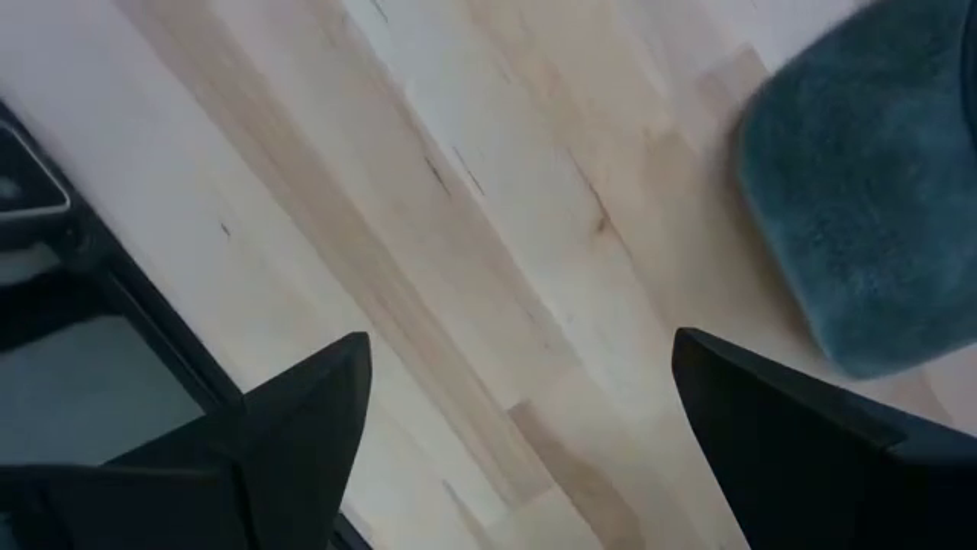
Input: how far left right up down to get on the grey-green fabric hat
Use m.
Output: right by 0.129 metres; up by 0.031 metres
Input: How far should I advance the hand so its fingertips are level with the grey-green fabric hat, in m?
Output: about 0.092 metres
